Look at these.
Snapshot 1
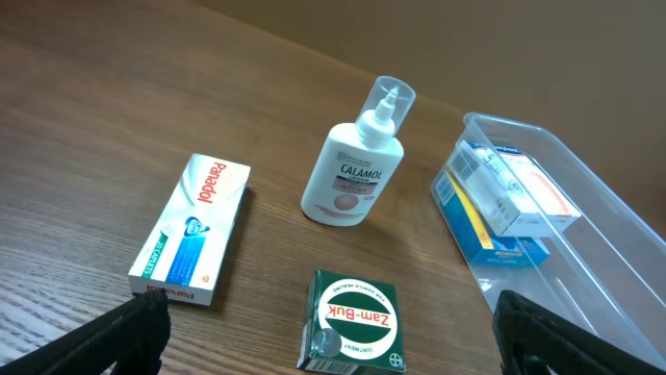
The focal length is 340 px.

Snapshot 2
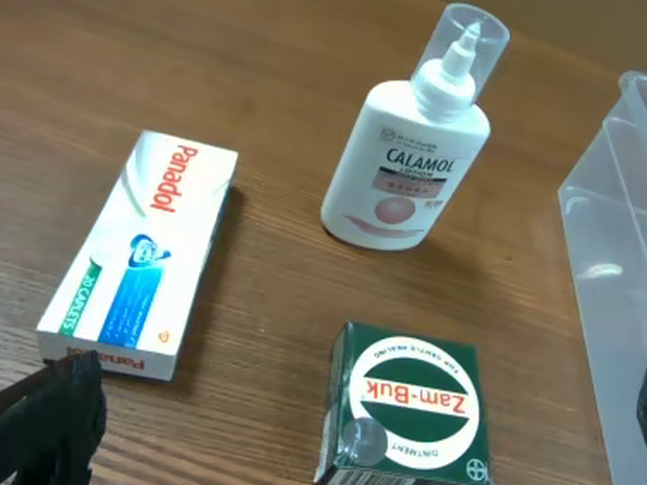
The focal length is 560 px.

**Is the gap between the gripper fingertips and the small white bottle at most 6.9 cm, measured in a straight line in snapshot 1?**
No.

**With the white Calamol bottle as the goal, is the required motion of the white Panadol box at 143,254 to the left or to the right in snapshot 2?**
right

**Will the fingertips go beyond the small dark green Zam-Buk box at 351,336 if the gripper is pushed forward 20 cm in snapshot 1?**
Yes.

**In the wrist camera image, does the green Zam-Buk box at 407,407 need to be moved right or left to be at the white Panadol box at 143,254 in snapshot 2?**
left

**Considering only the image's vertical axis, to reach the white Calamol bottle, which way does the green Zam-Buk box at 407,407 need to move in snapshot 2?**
up

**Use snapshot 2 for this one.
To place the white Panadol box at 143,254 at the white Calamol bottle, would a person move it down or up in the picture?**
up

